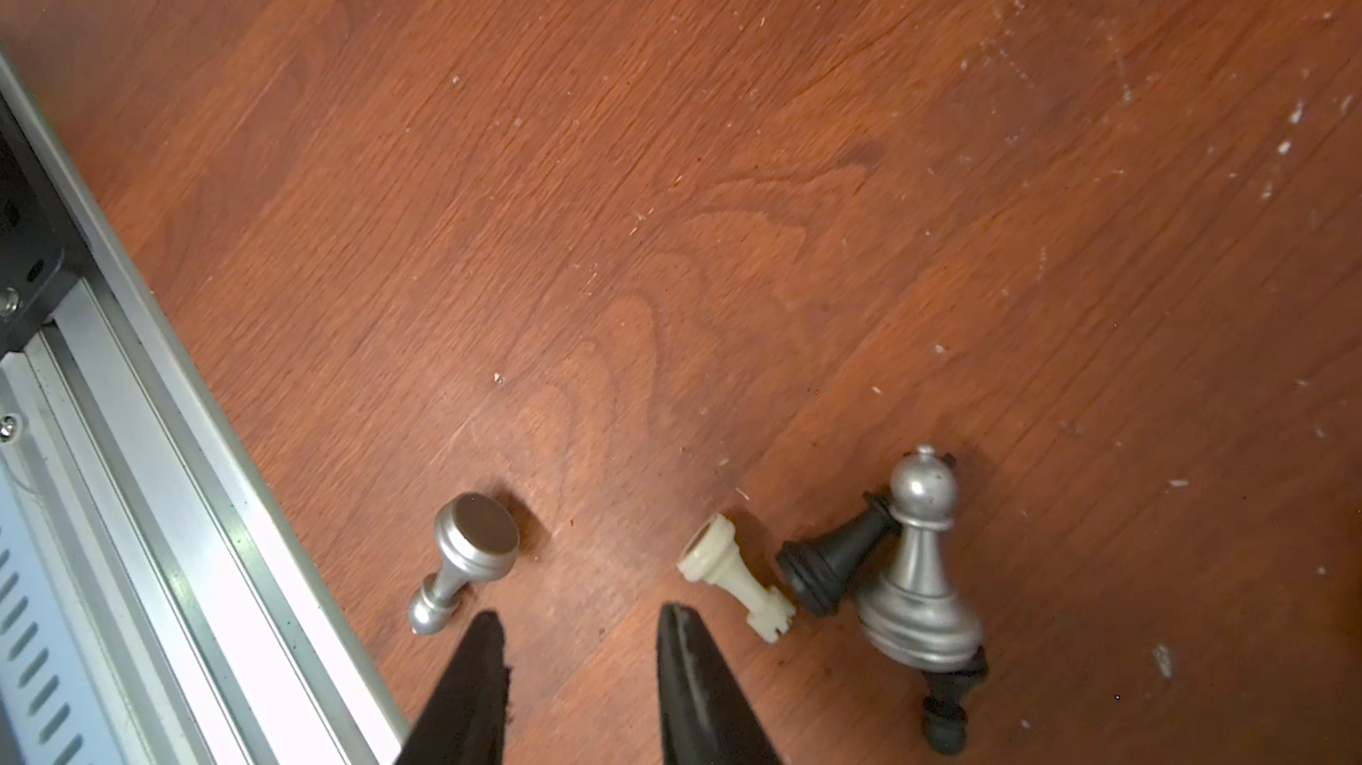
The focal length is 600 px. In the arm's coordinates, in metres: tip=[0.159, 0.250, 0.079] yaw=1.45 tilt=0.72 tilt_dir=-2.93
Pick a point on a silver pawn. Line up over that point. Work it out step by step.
Silver pawn: at (461, 558)
Going straight down, the gripper lands at: (670, 565)
Offset right in the image ~ -0.053 m
Offset up in the image ~ 0.001 m
Image right, in the arm's axes = (cos(yaw), sin(yaw)) = (cos(1.45), sin(1.45)) = (0.121, 0.993)
Image up, in the arm's axes = (-sin(yaw), cos(yaw)) = (-0.993, 0.121)
Move = offset right * image right + offset up * image up = -0.053 * (0.121, 0.993) + 0.001 * (-0.993, 0.121) = (-0.007, -0.053) m
Target = tip + move = (0.159, 0.250) + (-0.007, -0.053) = (0.152, 0.197) m
Length of the move = sqrt((-0.007)**2 + (-0.053)**2) = 0.053 m
Lined up already (within 0.02 m)? 0.053 >= 0.02, so no
